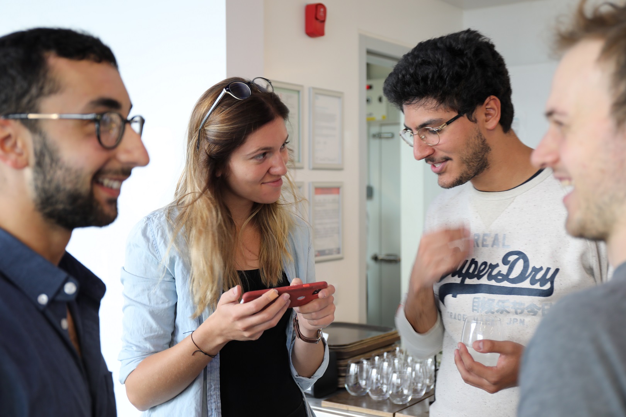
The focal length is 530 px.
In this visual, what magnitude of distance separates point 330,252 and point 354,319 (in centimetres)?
52

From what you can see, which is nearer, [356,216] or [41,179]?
[41,179]

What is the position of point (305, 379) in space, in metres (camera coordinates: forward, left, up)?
(1.65, 0.02, -0.53)

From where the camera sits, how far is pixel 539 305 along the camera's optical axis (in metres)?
1.39

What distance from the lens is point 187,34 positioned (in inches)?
102

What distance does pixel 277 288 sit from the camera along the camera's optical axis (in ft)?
4.40

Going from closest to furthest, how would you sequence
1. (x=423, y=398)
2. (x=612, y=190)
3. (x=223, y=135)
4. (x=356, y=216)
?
1. (x=612, y=190)
2. (x=223, y=135)
3. (x=423, y=398)
4. (x=356, y=216)

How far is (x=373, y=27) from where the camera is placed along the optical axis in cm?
369

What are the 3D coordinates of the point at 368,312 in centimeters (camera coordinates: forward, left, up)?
(578, -60, -113)

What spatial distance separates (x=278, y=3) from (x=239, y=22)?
523 millimetres

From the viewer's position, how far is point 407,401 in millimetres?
2303

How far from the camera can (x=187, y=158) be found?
167 cm

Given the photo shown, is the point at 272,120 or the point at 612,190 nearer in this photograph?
the point at 612,190

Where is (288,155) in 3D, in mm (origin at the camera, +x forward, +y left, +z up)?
(1844, 85, 183)

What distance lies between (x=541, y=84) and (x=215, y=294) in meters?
3.90

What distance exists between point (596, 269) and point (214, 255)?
1.03m

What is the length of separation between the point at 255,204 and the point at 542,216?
0.89 metres

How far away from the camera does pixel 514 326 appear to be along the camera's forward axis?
1406mm

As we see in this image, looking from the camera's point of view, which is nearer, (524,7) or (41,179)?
(41,179)

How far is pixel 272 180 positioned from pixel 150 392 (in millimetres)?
699

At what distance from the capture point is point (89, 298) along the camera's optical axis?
1.01 meters

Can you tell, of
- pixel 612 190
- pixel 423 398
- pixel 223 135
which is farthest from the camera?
pixel 423 398

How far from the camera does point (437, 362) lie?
2367mm
